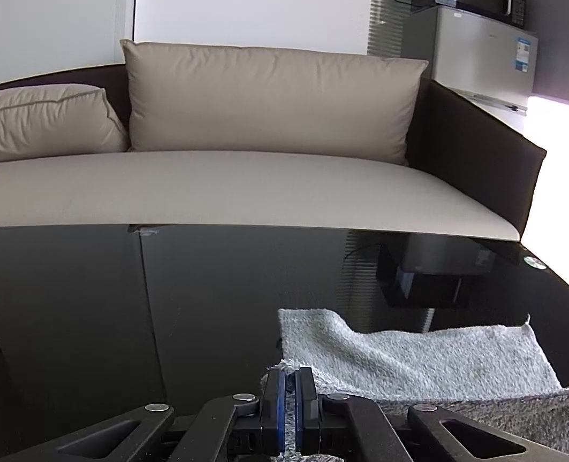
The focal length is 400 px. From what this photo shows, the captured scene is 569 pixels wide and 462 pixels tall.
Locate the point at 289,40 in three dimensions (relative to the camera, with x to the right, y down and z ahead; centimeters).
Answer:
(1.8, -75.8, 145.9)

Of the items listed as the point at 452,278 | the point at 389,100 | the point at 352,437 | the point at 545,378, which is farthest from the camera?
the point at 389,100

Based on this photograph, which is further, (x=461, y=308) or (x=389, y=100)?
(x=389, y=100)

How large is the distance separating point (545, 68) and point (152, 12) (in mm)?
1626

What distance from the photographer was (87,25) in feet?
4.392

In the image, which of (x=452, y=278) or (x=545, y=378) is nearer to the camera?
(x=545, y=378)

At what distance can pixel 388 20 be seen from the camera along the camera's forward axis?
181.5cm

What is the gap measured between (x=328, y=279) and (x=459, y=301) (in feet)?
0.503

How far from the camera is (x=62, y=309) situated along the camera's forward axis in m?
0.367

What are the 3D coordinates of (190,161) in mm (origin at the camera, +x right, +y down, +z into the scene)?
(-255, -194, 1062)

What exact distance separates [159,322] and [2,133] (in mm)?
1168

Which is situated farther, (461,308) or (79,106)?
(79,106)

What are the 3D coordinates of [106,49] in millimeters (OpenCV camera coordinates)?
(-711, -757, 1387)

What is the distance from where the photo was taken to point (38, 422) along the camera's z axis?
23.3cm

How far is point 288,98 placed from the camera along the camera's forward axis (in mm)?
1204

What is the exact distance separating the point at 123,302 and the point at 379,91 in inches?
43.44

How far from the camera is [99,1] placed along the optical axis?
1.307 metres

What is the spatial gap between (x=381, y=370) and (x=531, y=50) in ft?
5.574

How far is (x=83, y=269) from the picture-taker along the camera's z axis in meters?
0.444

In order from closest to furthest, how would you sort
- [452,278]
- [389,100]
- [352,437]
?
[352,437] < [452,278] < [389,100]

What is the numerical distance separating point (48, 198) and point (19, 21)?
3.871ft

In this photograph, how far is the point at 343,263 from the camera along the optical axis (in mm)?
487

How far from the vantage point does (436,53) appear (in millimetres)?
1392
